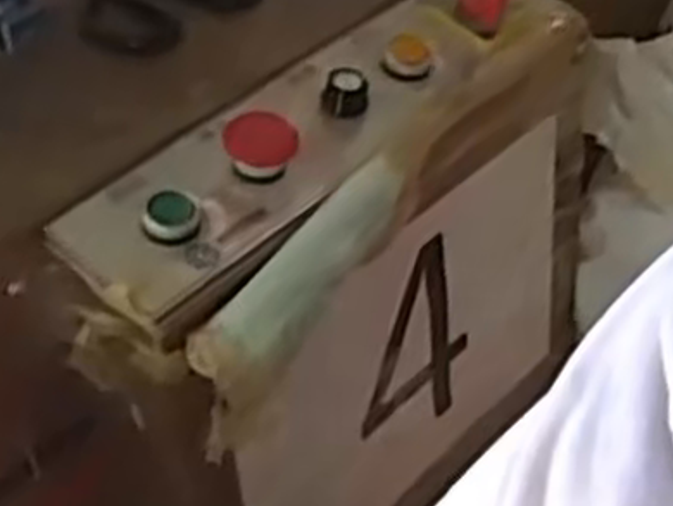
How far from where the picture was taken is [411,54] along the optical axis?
2.393 feet

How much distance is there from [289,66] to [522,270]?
25.4cm

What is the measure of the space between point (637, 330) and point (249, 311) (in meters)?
0.398

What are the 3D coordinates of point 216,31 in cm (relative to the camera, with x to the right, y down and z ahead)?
(-6.9, -12.8, 75.2)

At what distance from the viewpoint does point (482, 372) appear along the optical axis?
894 millimetres

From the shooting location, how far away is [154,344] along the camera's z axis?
610 mm

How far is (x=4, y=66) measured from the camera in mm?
724

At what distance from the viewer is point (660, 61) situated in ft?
2.922

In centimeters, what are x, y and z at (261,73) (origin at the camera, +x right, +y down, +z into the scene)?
(-4.2, -10.1, 72.8)

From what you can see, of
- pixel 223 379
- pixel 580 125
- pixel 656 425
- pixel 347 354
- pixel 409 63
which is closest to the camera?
pixel 656 425

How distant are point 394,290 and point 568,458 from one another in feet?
2.321

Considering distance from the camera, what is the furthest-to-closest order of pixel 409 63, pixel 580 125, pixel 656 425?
pixel 580 125 > pixel 409 63 > pixel 656 425

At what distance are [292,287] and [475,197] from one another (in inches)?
11.60

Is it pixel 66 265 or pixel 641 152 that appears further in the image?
pixel 641 152

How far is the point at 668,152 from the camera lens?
866mm

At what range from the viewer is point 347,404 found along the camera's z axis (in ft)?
3.230

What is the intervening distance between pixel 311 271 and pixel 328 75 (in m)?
0.125

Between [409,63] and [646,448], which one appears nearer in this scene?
[646,448]

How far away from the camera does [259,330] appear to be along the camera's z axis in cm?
62.0

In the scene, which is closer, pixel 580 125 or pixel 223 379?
pixel 223 379

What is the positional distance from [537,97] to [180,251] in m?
0.258

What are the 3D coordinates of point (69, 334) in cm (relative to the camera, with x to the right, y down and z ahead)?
(-13.5, 4.1, 65.9)

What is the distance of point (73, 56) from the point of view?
734mm
